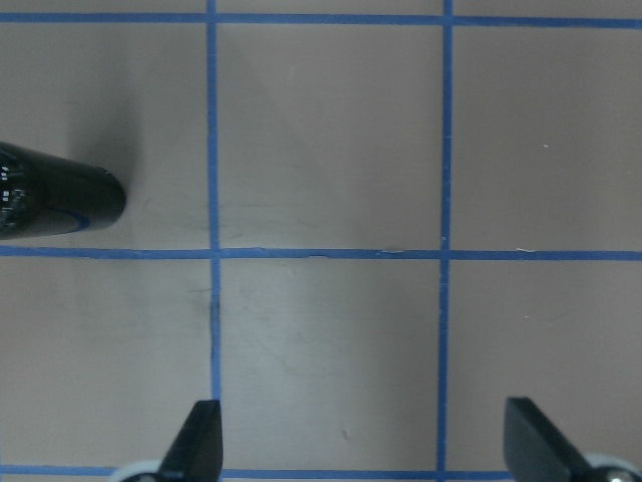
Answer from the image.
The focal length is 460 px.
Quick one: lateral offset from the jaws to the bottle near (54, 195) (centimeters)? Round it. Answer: left by 22 cm
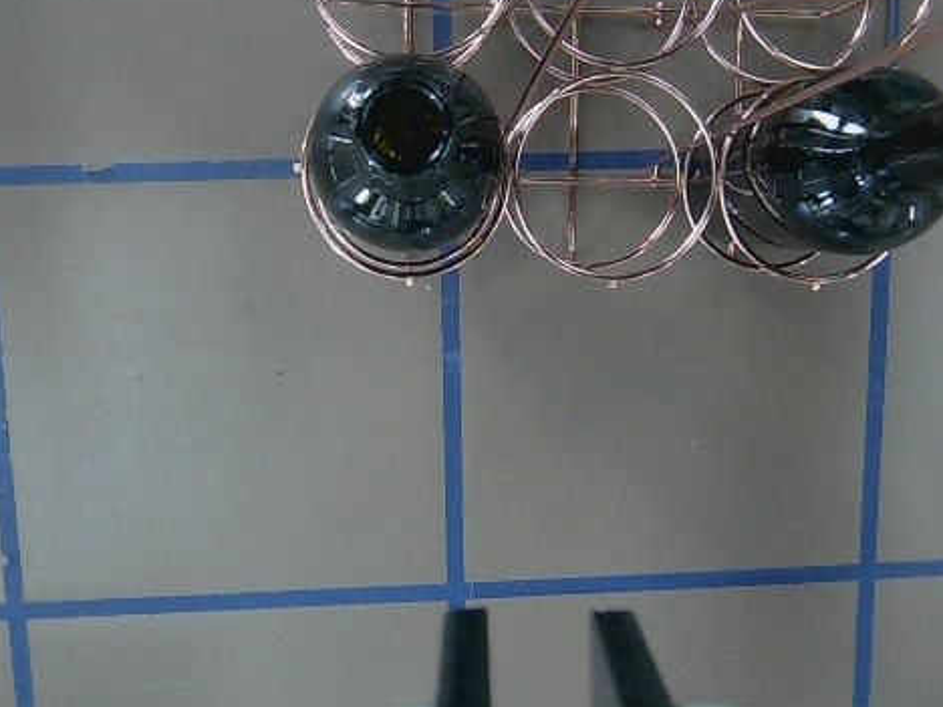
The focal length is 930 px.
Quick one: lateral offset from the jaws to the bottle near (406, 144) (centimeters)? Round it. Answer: left by 3 cm
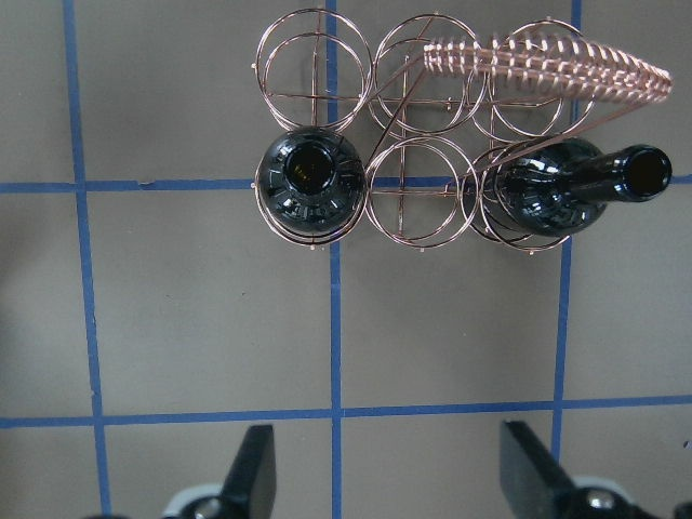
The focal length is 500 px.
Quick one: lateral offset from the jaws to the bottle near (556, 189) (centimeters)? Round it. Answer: right by 12 cm
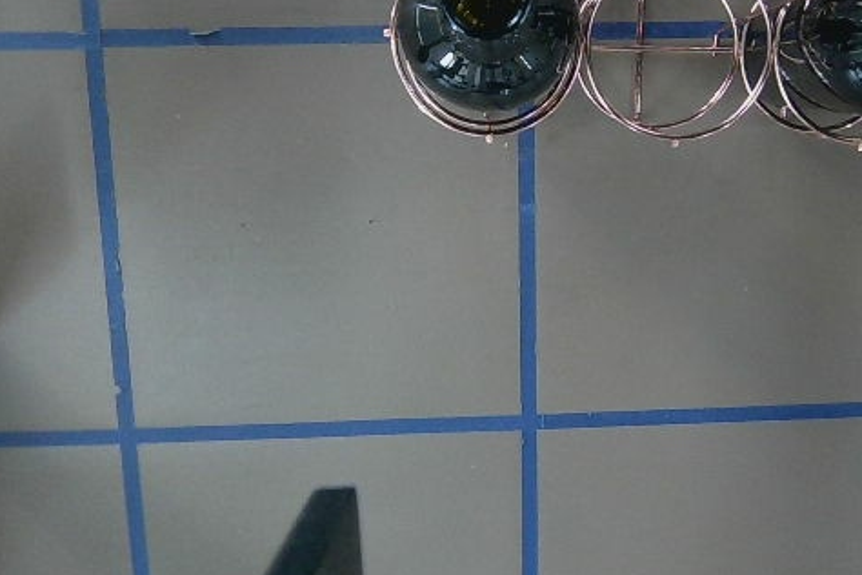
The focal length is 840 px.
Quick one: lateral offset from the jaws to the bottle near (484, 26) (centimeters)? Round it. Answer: left by 3 cm
